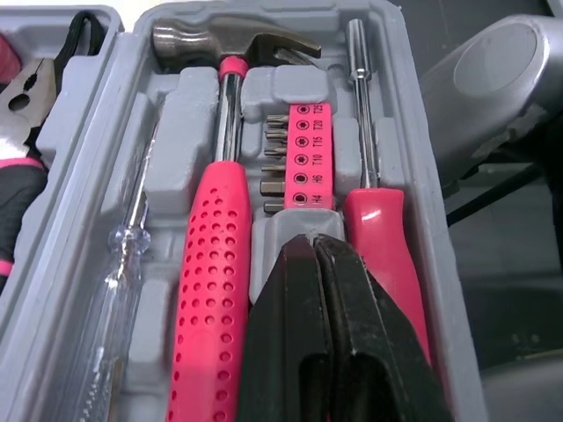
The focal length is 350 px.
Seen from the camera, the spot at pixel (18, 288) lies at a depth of 10.2 centimeters.
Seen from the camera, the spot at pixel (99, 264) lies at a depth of 10.8 centimeters.
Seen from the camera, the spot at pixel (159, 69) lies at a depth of 15.1 centimeters.
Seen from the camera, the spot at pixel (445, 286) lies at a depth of 10.3 centimeters.
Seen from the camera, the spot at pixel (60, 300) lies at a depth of 9.8 centimeters.
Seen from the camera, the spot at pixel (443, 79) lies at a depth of 28.4 centimeters.
